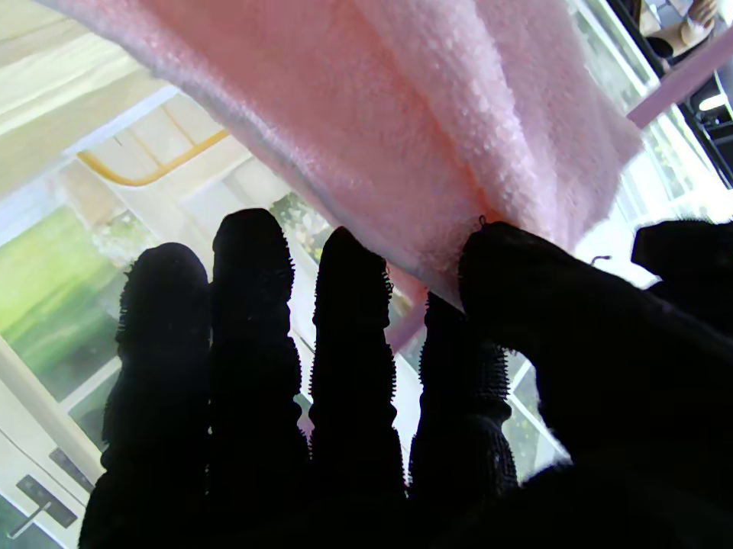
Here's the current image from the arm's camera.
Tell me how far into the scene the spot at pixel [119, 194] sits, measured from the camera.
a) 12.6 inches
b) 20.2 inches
b) 20.2 inches
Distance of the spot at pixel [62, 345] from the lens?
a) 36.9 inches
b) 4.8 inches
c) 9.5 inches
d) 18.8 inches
d) 18.8 inches
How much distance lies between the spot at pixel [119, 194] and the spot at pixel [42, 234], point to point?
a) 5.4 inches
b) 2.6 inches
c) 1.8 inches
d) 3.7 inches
d) 3.7 inches
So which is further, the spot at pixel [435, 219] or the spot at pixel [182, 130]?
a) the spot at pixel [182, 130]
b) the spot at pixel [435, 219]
a) the spot at pixel [182, 130]
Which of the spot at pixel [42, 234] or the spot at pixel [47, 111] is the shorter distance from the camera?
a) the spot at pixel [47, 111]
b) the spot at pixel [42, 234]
a) the spot at pixel [47, 111]
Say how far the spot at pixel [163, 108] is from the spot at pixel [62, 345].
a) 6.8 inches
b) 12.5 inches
b) 12.5 inches
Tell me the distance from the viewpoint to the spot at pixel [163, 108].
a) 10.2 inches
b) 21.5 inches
b) 21.5 inches
